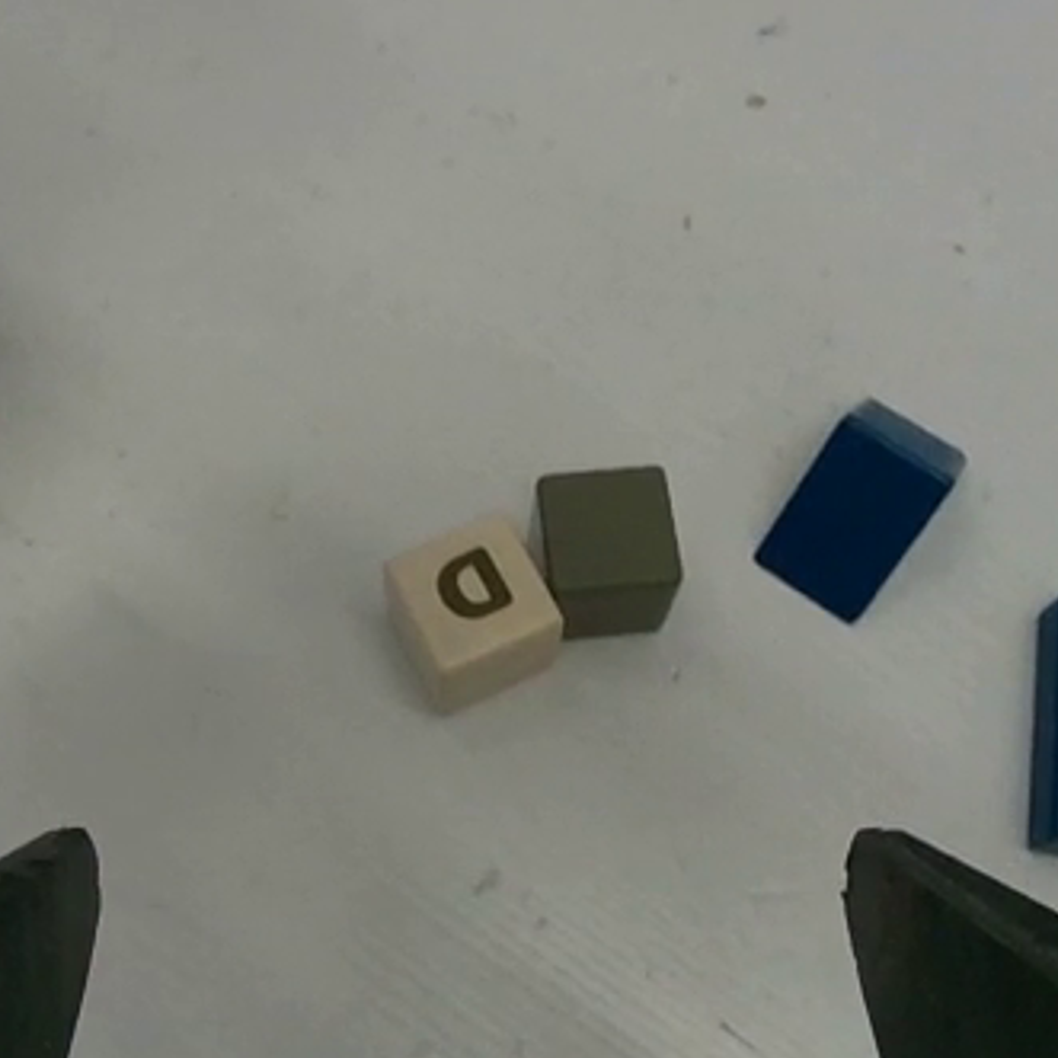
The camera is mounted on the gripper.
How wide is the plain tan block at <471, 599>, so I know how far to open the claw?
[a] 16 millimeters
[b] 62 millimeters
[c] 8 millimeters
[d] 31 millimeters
[d] 31 millimeters
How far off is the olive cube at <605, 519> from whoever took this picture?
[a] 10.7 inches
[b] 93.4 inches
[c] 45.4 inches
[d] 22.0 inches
[a] 10.7 inches
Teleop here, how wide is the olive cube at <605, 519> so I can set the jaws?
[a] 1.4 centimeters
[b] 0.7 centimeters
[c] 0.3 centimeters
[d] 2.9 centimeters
[d] 2.9 centimeters
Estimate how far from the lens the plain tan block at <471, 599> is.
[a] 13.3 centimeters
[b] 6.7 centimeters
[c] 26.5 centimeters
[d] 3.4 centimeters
[c] 26.5 centimeters
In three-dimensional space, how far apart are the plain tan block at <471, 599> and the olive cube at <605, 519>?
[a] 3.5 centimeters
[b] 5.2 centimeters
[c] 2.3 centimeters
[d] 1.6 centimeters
[a] 3.5 centimeters
